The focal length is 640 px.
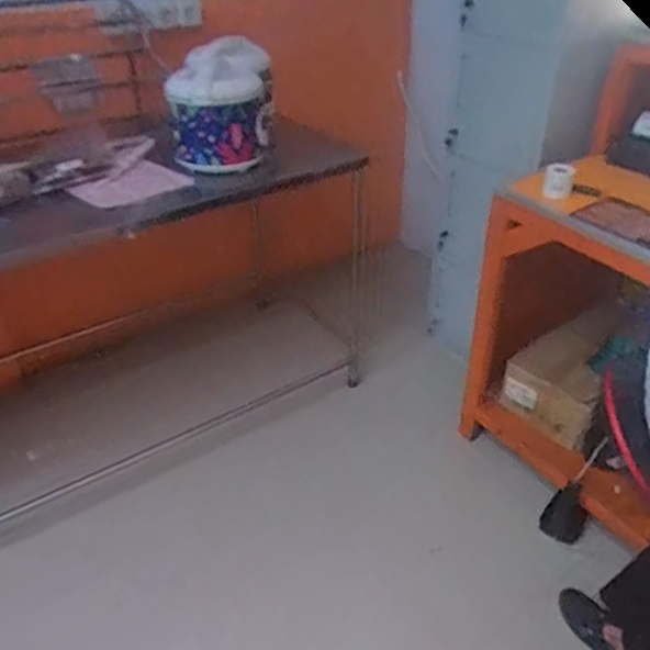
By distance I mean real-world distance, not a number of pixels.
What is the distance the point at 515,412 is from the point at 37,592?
160.8 cm

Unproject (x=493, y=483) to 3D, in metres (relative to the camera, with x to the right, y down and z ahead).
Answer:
(0.553, 0.521, 2.113)

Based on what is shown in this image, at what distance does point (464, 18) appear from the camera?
7.016ft

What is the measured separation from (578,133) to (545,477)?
105.9cm

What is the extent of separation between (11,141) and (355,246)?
125.7cm

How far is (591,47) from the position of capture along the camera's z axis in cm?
186.0

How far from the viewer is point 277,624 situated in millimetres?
2364

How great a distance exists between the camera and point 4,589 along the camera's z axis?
1.99 meters

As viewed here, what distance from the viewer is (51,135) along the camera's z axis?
1.85 metres

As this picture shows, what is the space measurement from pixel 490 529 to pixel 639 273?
35.99 inches

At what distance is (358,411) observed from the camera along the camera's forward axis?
2.47 meters

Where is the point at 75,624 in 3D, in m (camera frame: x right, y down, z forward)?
(-0.835, 1.000, 2.152)

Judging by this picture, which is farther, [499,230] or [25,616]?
[25,616]

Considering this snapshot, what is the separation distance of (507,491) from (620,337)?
60.2 cm

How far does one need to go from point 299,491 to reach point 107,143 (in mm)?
1415

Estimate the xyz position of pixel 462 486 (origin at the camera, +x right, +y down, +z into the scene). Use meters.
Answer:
(0.469, 0.551, 2.192)

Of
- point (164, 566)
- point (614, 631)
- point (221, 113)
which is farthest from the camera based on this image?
point (164, 566)

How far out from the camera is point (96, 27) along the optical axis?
163.8cm

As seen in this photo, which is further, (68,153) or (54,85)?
(68,153)

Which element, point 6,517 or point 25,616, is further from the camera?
point 25,616

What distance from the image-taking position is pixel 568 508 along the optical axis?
1.87 m

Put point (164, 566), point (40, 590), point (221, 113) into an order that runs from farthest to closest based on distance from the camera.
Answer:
point (164, 566) > point (40, 590) > point (221, 113)

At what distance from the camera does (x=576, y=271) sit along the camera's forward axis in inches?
72.25
